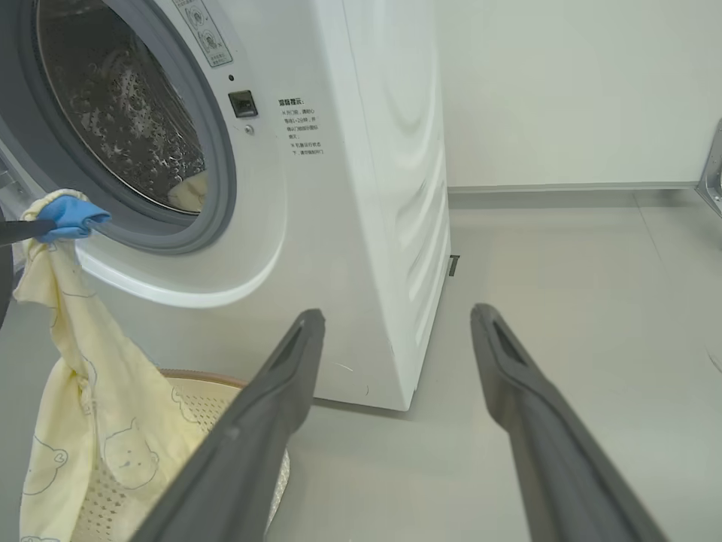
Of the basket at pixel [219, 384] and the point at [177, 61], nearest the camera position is the point at [177, 61].
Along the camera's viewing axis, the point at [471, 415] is 55.7 cm out.
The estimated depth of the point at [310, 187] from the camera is 34.9 cm.
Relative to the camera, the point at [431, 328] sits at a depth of 67.4 cm.
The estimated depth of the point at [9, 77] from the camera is 44.9 cm.
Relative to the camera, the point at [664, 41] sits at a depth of 65.3 cm.
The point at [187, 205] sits 63.2 cm from the camera.
